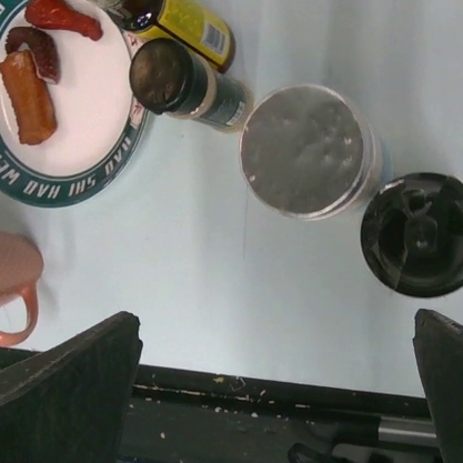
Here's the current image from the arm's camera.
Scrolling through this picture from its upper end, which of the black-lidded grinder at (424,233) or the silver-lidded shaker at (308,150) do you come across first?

the silver-lidded shaker

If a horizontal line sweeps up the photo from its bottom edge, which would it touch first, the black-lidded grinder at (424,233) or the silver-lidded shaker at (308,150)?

the black-lidded grinder

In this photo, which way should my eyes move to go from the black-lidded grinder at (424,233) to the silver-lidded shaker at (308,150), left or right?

left

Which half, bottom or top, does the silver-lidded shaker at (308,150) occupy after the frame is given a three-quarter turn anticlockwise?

bottom

